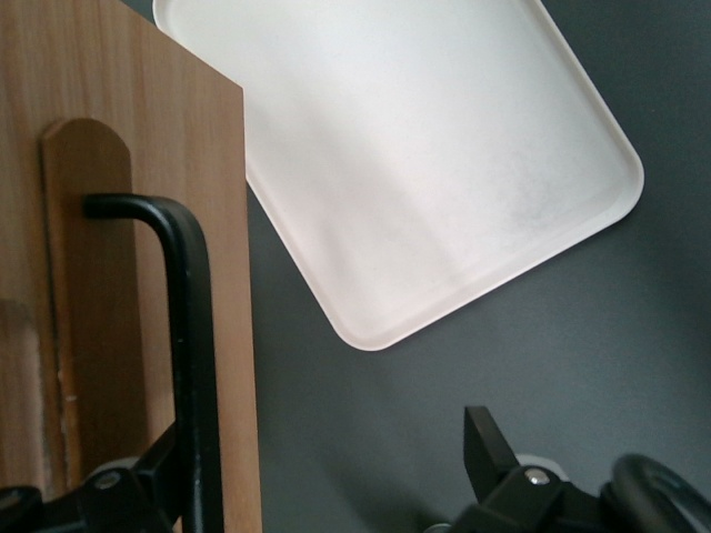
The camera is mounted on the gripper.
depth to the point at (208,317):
0.118 m
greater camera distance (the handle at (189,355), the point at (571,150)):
the point at (571,150)
